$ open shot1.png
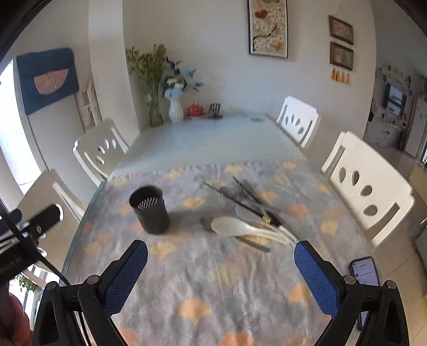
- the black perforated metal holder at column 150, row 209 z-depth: 12.4 inches.
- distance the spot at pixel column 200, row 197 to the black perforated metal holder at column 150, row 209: 6.4 inches.
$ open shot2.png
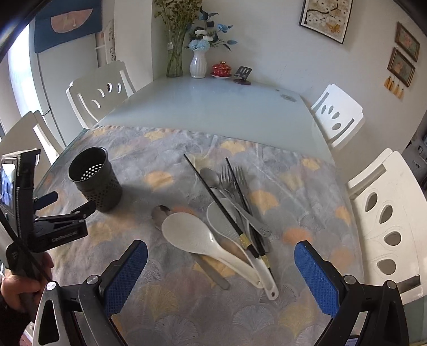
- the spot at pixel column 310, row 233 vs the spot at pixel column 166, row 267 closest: The spot at pixel column 166, row 267.
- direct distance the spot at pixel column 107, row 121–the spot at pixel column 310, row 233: 25.1 inches.
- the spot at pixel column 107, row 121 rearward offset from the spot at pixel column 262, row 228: 9.8 inches.
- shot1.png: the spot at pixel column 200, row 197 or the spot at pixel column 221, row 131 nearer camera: The spot at pixel column 200, row 197.
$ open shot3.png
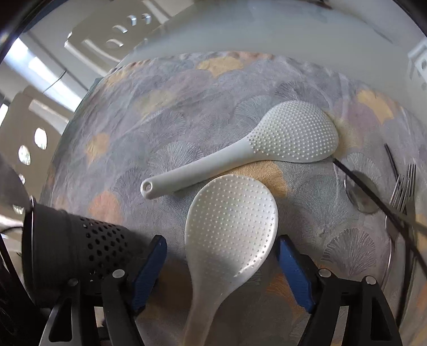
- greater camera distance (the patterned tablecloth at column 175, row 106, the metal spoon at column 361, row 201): The patterned tablecloth.
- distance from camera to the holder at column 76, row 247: 2.5 inches.
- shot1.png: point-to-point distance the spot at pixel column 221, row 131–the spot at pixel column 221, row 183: 16.6 inches.
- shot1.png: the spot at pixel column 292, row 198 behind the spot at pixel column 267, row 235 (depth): 4.0 inches.
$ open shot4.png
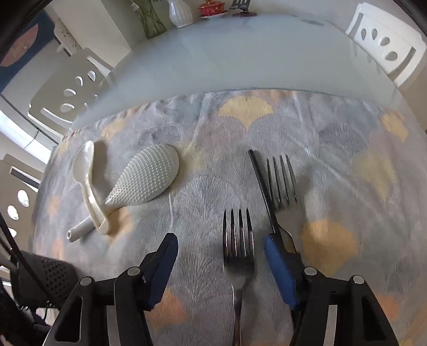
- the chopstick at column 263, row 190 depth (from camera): 5.2 inches.
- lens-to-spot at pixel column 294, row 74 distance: 7.7 inches.
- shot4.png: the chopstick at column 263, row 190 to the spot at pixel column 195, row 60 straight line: 11.0 inches.
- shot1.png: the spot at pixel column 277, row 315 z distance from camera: 7.8 inches.
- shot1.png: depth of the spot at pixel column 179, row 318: 8.1 inches.
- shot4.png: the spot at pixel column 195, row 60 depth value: 11.0 inches.
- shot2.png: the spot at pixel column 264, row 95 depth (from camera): 28.4 inches.
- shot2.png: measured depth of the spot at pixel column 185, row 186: 12.1 inches.
